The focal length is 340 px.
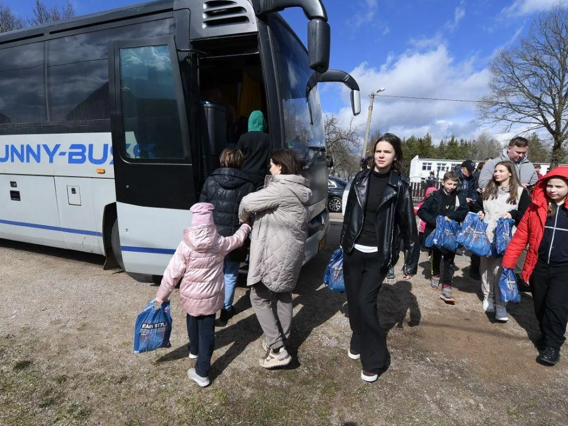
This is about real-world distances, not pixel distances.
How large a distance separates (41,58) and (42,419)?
4.51 meters

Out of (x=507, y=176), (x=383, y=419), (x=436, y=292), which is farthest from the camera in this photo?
(x=436, y=292)

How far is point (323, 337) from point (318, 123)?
309 centimetres

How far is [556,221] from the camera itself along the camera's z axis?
124 inches

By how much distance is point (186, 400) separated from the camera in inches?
97.6

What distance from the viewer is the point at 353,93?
239 inches

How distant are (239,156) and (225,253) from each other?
3.43 feet

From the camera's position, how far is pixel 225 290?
3.67 metres

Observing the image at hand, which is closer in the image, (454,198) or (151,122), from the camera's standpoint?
(151,122)

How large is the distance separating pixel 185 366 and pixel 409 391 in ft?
5.97

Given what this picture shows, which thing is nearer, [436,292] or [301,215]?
[301,215]

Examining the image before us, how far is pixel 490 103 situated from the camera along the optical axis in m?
27.9

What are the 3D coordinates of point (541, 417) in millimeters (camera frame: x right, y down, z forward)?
(1808, 1443, 2511)

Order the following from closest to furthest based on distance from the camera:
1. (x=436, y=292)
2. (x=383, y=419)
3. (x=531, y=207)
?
(x=383, y=419), (x=531, y=207), (x=436, y=292)

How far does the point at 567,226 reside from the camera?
3.11m

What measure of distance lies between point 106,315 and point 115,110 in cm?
234

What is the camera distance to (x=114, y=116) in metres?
3.90

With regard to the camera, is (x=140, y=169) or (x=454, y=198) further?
(x=454, y=198)

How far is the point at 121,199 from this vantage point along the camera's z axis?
4004mm

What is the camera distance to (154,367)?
2863 millimetres

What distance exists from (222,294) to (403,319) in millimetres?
2320

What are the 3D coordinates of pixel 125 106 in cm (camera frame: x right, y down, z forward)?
(-183, -122, 386)

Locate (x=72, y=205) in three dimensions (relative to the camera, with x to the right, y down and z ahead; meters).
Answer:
(-2.93, -0.10, 4.60)
